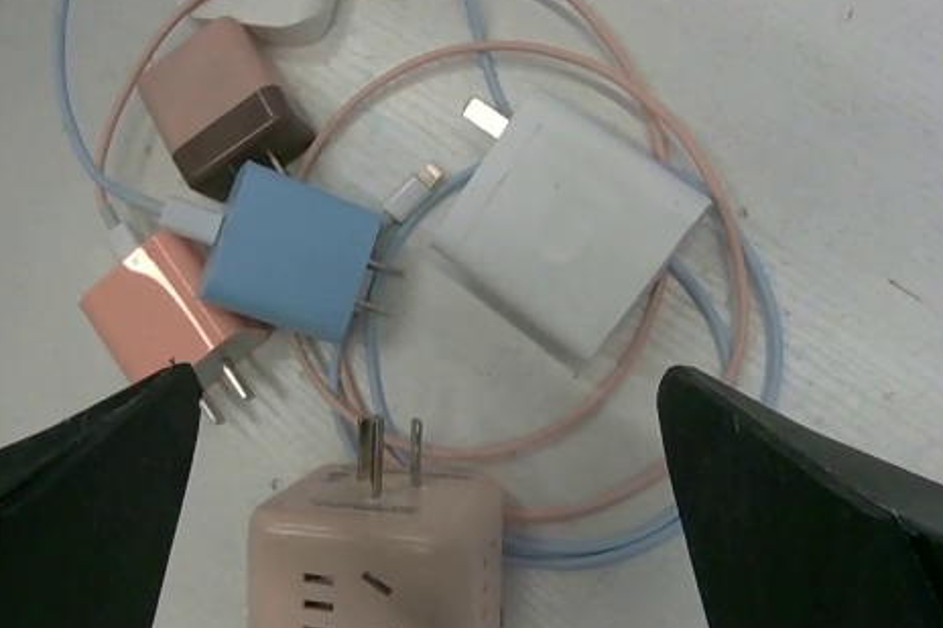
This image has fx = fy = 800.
(1) Would a 89 mm slot accommodate the blue charger at pixel <297, 248> widthwise? Return a boolean.
Solution: True
(2) How far is it from the pink cube plug at pixel <368, 616> over to the blue charger at pixel <297, 248>? I need it in mm. Just the number.
Solution: 99
(3) Depth estimate for the pink cube plug at pixel <368, 616>, please. I need it in mm. Just the number.
Solution: 182
